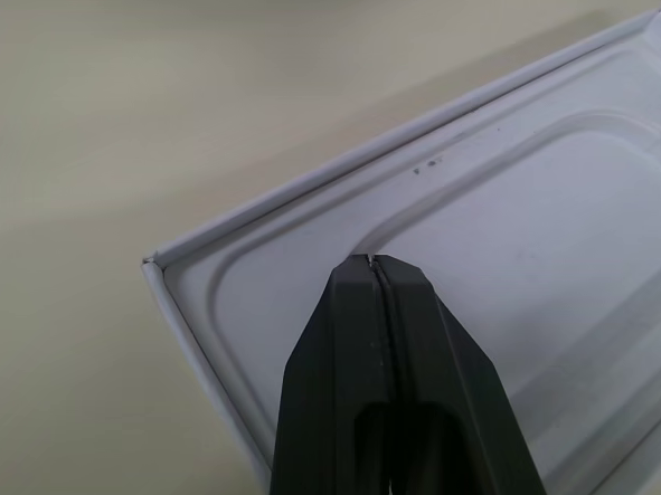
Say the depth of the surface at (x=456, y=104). 0.123 meters
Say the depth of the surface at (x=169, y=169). 0.104 meters
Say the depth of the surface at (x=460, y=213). 0.114 meters
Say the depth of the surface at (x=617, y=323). 0.111 meters
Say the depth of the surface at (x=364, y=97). 0.120 meters
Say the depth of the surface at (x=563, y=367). 0.103 meters
